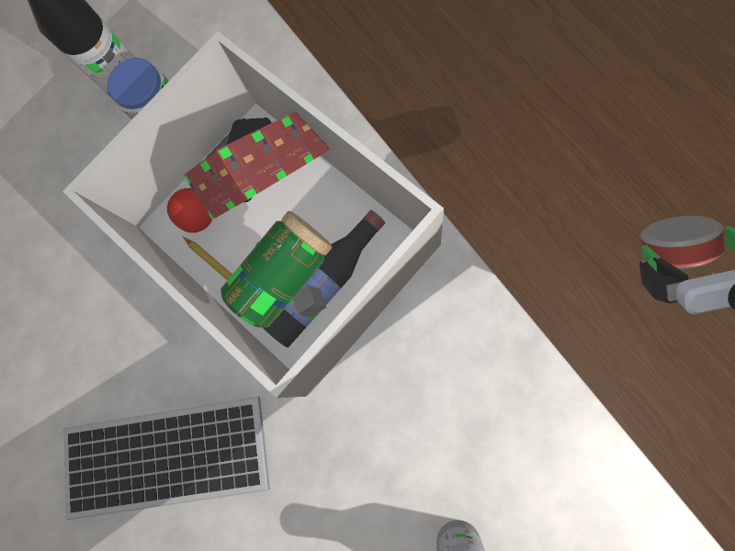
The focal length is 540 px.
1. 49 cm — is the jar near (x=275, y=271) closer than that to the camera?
nope
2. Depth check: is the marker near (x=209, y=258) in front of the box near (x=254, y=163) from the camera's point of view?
nope
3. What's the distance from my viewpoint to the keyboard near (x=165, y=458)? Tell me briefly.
I'd say 78.4 cm.
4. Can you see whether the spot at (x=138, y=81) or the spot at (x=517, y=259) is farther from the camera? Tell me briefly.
That would be the spot at (x=517, y=259).
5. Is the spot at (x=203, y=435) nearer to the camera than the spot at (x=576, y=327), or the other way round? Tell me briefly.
That would be the spot at (x=203, y=435).
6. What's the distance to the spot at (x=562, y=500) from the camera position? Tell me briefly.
The spot at (x=562, y=500) sits about 72.8 cm away.
